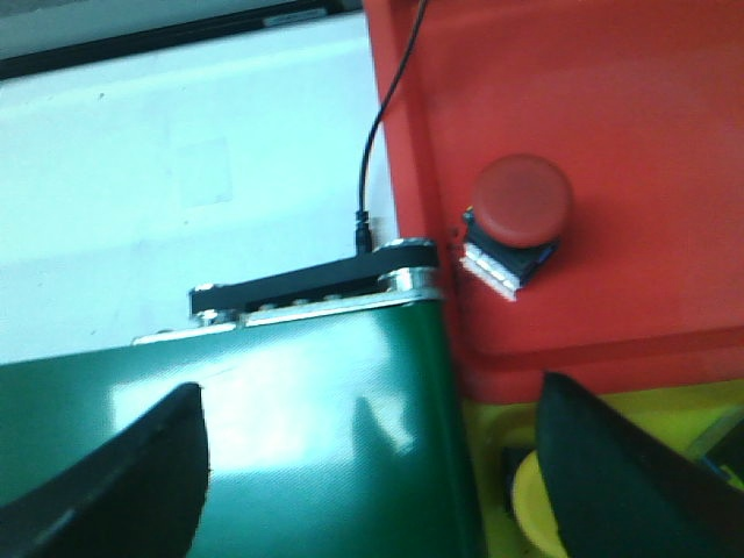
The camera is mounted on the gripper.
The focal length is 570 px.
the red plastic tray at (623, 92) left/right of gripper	Right.
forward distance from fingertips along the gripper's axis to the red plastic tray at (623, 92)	8.8 in.
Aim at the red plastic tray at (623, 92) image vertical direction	Up.
